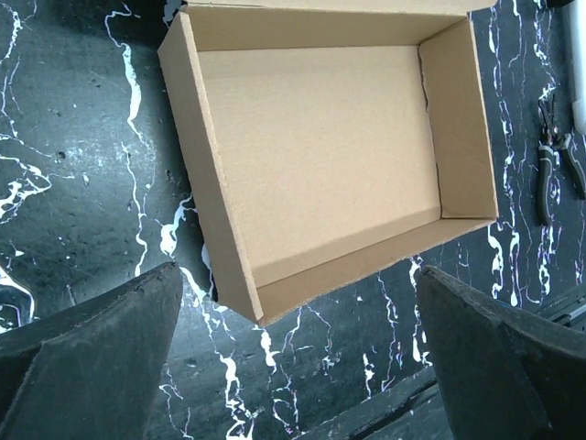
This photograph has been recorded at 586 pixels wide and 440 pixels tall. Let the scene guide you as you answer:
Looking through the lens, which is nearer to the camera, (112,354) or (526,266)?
(112,354)

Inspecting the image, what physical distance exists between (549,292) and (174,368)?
0.506 metres

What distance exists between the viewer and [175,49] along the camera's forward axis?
0.235m

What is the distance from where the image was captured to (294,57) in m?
0.321

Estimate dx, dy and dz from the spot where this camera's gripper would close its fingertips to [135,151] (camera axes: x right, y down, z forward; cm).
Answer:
(-10.5, -6.4, 11.3)

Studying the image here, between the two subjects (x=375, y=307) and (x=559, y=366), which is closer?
(x=559, y=366)

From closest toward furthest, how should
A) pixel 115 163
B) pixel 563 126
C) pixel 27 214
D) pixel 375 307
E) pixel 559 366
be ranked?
1. pixel 559 366
2. pixel 27 214
3. pixel 115 163
4. pixel 375 307
5. pixel 563 126

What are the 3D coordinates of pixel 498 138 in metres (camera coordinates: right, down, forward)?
(0.246, -0.097, 0.464)

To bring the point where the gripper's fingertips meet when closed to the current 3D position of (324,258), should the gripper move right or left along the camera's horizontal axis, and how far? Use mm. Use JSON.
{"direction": "right", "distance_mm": 25}

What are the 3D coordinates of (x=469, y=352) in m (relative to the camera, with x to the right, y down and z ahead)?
(0.046, 0.034, 0.100)

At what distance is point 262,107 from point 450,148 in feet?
0.646

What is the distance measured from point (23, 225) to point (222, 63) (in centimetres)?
16.8

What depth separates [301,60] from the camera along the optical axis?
324mm

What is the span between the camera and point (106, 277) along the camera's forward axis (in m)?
0.254

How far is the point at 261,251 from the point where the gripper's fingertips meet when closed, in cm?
15.9

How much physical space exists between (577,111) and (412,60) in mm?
321

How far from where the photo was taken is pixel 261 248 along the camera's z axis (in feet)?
1.005

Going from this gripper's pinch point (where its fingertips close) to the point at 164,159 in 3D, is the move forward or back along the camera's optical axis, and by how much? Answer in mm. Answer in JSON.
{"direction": "forward", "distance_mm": 122}

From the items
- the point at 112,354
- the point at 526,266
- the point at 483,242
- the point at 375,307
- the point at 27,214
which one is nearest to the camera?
the point at 112,354

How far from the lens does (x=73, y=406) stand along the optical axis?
0.264 ft

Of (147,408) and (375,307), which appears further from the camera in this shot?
(375,307)

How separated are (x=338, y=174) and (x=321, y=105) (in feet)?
0.195

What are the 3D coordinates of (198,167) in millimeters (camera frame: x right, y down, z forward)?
(-60, -33, 253)

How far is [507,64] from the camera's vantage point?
0.472 metres

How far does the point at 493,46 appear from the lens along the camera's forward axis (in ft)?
1.504

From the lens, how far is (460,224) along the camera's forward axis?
14.72 inches

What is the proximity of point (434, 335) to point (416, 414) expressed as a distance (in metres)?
0.332
